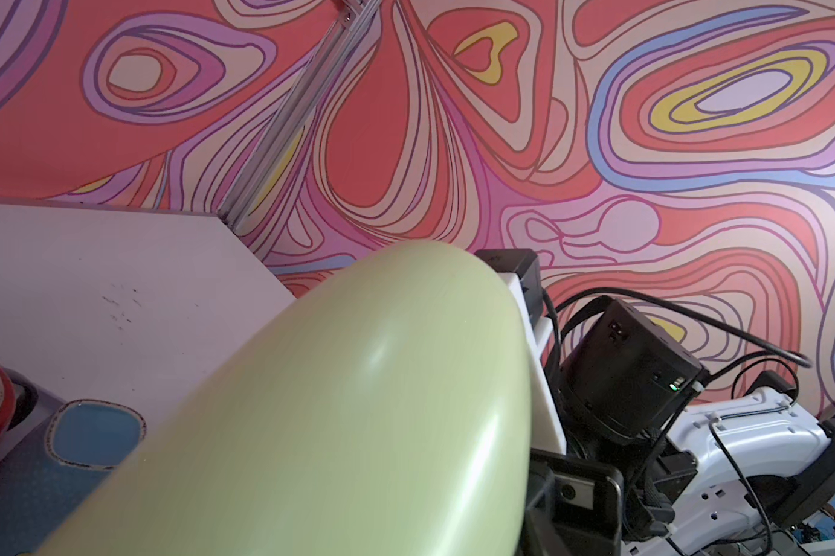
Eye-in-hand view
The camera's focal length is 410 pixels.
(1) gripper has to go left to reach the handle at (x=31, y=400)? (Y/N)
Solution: Y
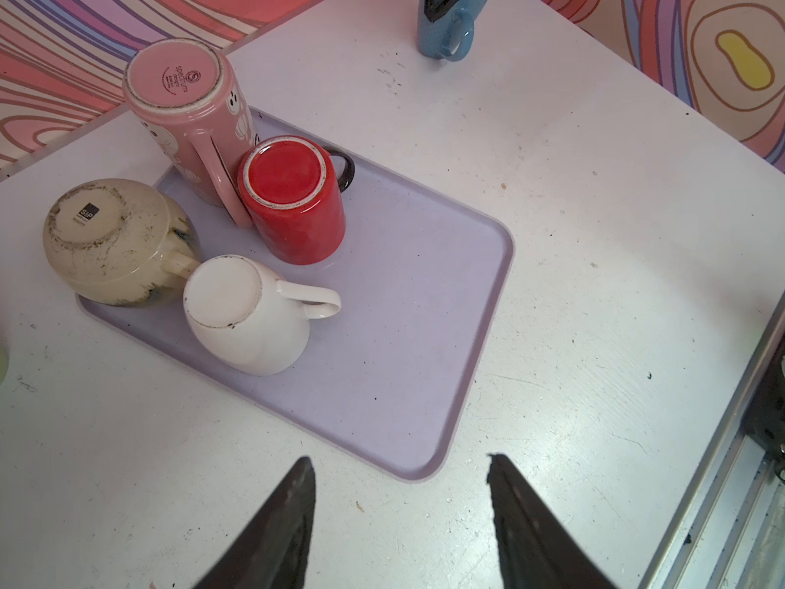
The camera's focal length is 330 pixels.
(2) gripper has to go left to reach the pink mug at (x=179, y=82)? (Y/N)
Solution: Y
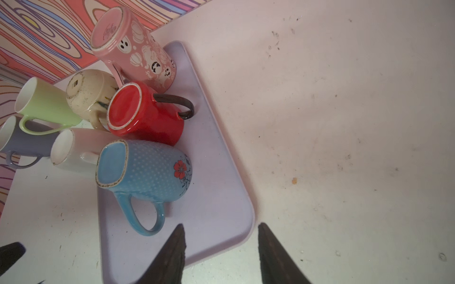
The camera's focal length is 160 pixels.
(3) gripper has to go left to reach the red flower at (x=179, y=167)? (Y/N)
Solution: Y
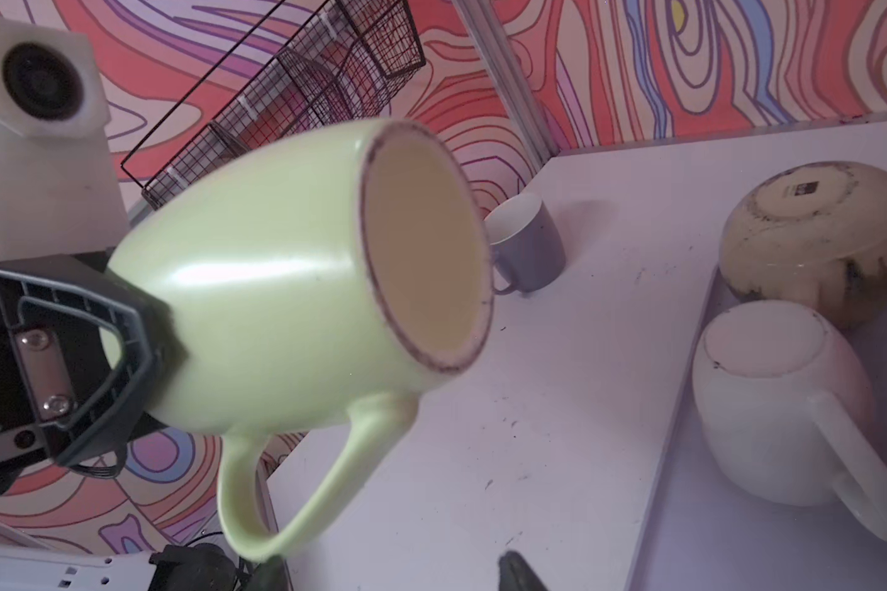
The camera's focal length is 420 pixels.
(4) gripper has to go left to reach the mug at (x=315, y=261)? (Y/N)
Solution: Y
